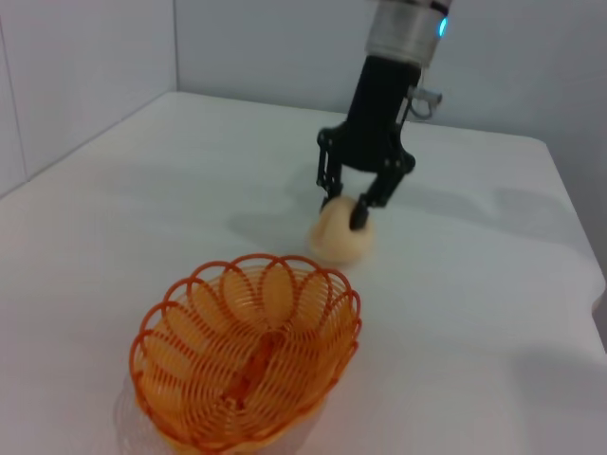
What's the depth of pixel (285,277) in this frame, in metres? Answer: Close to 0.407 m.
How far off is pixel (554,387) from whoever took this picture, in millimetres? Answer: Pixel (554,387) sits about 387 mm away.
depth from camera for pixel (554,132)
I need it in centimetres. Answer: Roughly 81.3 cm.
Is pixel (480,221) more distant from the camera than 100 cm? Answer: no
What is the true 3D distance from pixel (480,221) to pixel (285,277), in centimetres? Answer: Approximately 26.7 cm.
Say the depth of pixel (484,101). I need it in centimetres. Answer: It's about 81.5 cm away.
